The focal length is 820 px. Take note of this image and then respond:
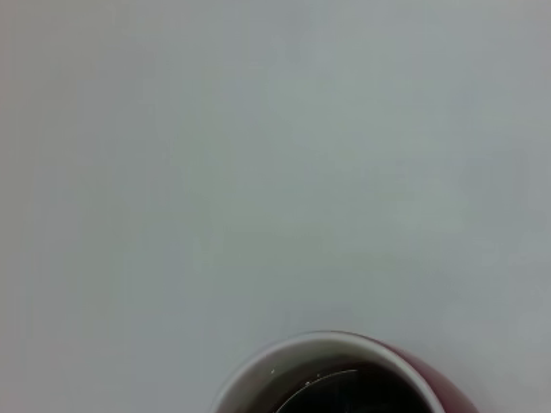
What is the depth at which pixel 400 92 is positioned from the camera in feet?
1.22

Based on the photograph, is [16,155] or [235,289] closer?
[235,289]

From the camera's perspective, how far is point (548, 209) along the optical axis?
0.33 meters

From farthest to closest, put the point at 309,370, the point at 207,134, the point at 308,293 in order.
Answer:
the point at 207,134
the point at 308,293
the point at 309,370

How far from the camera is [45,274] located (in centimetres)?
40.0

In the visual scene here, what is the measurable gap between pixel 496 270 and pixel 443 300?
23 mm

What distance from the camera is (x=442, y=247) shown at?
337 millimetres

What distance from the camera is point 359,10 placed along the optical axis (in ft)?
1.30

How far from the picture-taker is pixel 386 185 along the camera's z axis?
356mm

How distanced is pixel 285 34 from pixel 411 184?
10.6cm

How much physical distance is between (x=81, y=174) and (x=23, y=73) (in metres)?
0.08

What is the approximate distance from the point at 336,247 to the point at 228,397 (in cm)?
11.2

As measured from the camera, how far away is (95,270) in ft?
1.28

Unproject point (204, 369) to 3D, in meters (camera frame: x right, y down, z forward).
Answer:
(-0.030, 0.070, 0.351)

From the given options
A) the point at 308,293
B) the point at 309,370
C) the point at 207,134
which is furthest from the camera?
the point at 207,134

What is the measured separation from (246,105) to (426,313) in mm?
136

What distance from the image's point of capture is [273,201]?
0.37 metres

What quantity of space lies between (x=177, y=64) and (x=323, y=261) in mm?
139

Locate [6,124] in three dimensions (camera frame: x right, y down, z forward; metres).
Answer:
(-0.149, -0.045, 0.448)

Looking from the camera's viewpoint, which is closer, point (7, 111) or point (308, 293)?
point (308, 293)

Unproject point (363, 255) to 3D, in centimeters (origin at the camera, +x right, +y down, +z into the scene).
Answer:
(3.7, 2.1, 34.7)

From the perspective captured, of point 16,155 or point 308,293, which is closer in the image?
point 308,293

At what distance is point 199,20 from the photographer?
42.9 cm
